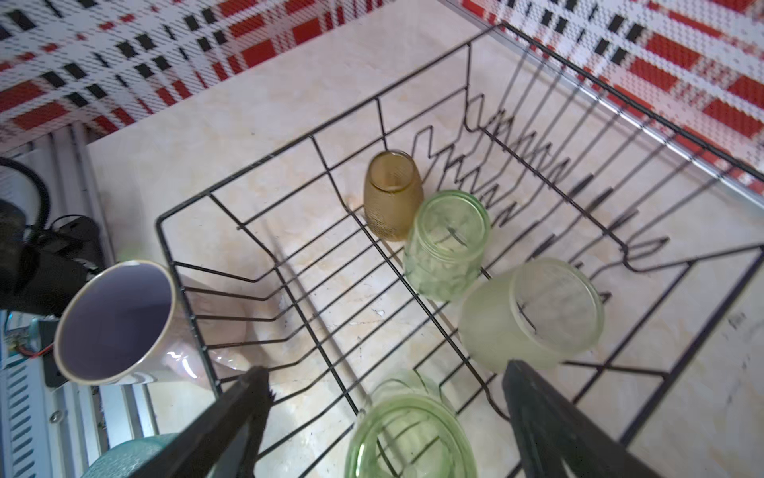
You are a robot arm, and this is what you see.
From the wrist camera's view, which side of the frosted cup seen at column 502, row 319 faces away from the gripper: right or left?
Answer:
right
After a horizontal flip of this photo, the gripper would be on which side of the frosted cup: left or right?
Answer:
right
